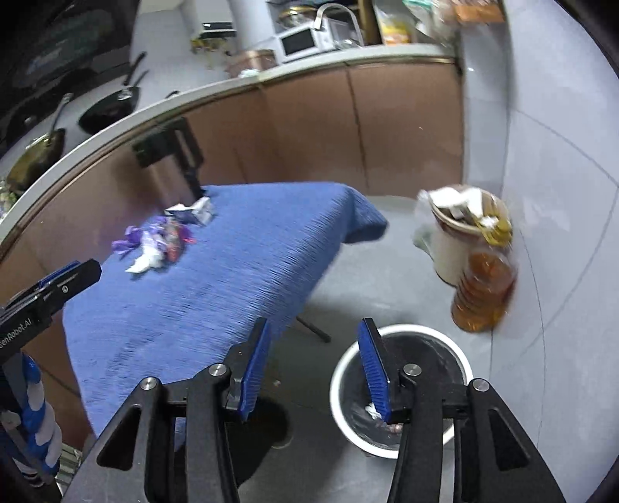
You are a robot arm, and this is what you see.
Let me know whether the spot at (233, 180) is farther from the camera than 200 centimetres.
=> no
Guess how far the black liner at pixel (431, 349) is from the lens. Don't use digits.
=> thirty-nine centimetres
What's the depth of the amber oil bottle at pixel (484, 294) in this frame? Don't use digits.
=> forty-nine centimetres
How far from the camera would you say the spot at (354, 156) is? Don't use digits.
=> one hundred two centimetres
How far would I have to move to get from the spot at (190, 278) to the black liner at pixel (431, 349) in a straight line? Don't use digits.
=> forty-four centimetres
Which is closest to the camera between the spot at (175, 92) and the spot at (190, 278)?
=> the spot at (190, 278)
